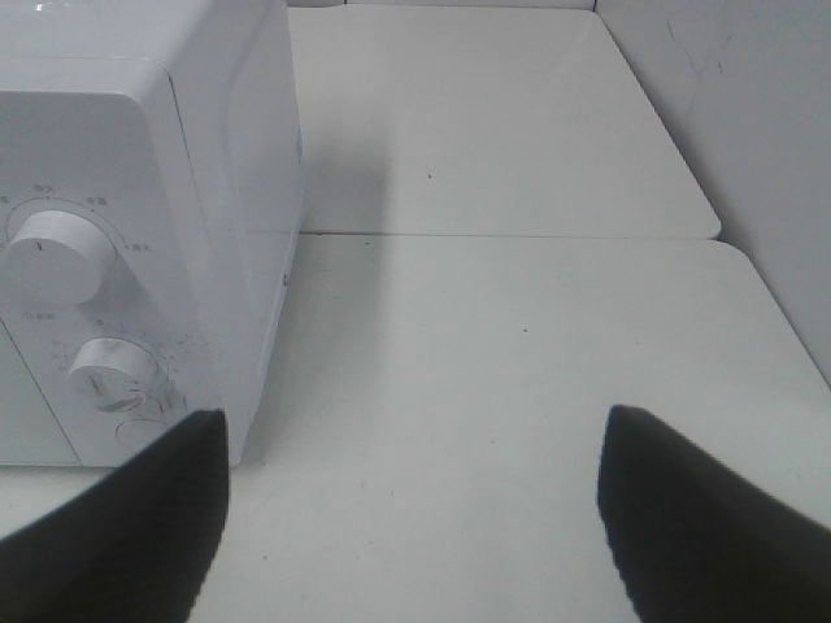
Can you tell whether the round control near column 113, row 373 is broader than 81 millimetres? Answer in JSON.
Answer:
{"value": false}
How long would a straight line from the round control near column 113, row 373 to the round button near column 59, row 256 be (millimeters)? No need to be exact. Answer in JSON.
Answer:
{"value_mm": 71}
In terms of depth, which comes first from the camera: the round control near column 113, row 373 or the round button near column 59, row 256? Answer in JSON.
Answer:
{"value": "round button"}
